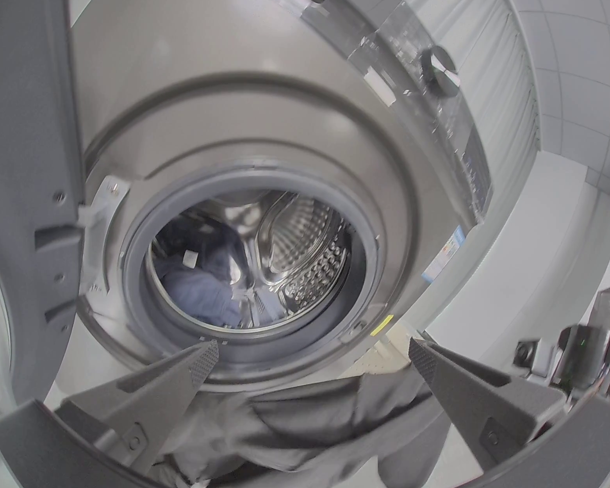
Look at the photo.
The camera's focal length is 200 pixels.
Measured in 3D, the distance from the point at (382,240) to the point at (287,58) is 23 cm.
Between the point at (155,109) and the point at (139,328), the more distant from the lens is the point at (139,328).
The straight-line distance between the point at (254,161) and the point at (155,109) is 9 cm.
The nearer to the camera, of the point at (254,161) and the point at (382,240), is the point at (254,161).
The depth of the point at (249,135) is 15 cm.
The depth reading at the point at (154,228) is 15 cm.
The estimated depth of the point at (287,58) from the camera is 12 cm.
